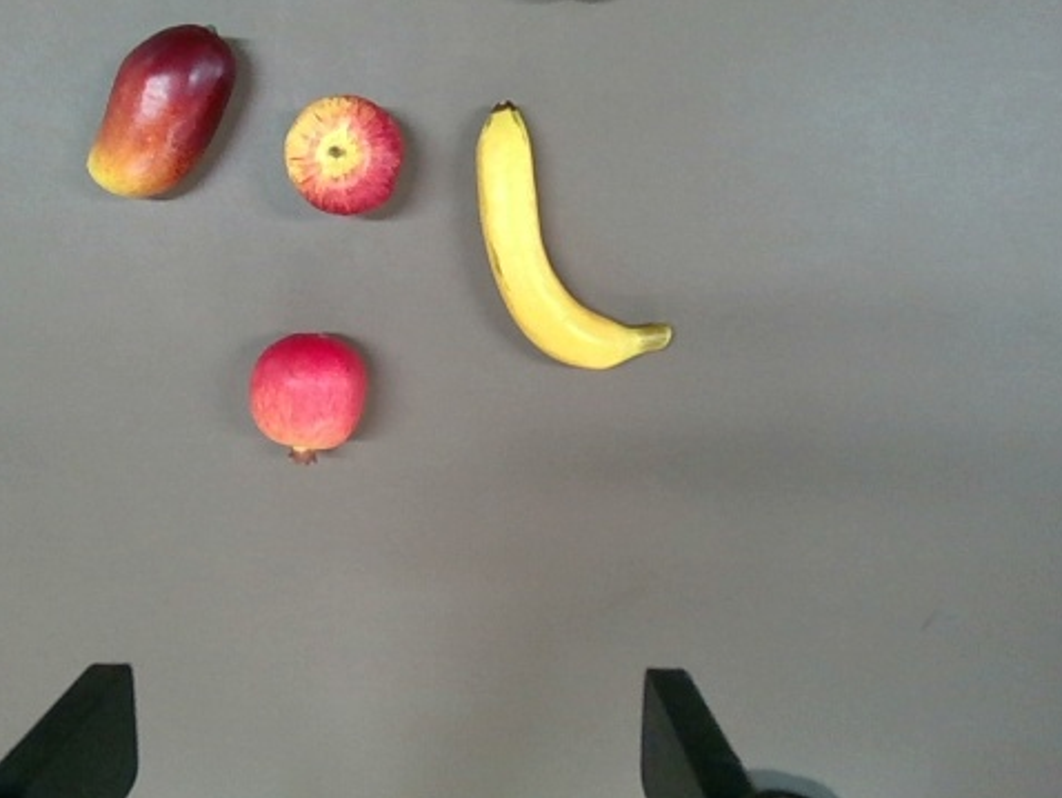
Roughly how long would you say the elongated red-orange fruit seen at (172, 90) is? Around 11.3cm, longest side.
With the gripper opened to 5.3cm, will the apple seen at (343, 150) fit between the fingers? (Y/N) N.
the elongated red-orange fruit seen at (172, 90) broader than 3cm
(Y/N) Y.
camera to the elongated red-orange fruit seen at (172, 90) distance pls 52.3cm from the camera.
